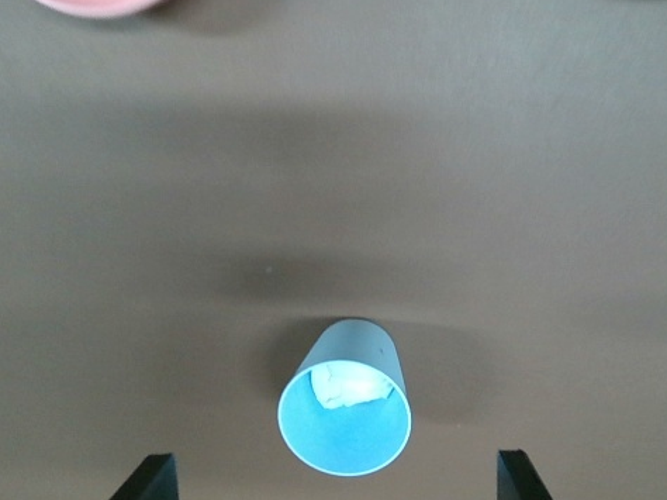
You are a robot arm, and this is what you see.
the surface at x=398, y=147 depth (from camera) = 338 mm
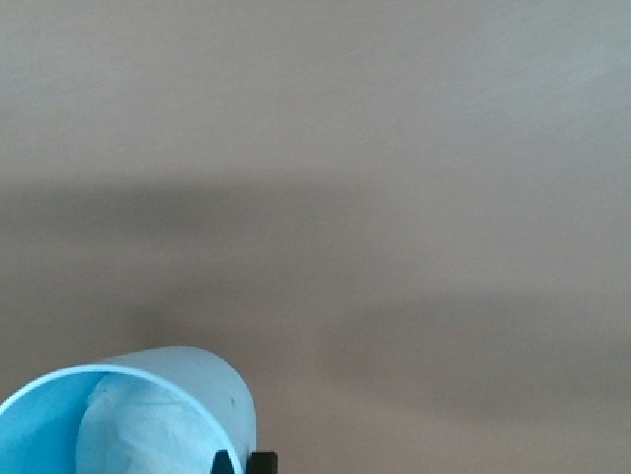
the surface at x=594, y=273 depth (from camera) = 304 mm
